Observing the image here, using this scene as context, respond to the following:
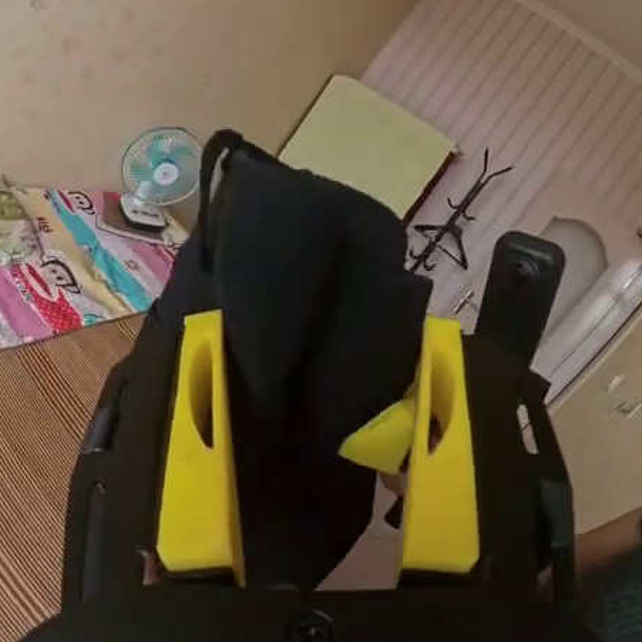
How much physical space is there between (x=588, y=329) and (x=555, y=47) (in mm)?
1817

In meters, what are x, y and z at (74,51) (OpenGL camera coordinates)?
(-0.802, 0.865, -0.979)

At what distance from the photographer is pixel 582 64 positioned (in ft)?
6.144

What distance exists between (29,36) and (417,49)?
7.219 ft

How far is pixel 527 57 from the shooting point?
1.979 m

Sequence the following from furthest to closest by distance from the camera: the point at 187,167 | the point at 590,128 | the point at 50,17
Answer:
1. the point at 590,128
2. the point at 187,167
3. the point at 50,17

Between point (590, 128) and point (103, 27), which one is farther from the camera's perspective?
point (590, 128)

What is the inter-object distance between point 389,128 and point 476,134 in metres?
0.570

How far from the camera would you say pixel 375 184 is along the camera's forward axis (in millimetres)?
2186

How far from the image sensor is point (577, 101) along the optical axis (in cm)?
194.3

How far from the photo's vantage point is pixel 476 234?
2.313 metres

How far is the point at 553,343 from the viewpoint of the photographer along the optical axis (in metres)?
2.305

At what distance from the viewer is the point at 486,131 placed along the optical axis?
2.167 m

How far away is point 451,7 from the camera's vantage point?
204.2cm

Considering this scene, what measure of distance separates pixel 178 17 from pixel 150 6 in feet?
0.455

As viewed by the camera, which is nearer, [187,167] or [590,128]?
[187,167]

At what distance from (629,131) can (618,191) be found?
0.401 m

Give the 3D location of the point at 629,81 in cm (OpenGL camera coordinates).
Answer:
(193.1, 150.5, -178.6)

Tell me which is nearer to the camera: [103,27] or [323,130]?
[103,27]

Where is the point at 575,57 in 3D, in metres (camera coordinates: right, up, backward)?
(1.589, 1.654, -1.879)

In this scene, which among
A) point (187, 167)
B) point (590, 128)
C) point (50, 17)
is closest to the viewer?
point (50, 17)

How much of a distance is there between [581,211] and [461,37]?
1.329 meters

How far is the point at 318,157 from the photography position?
224.1 centimetres
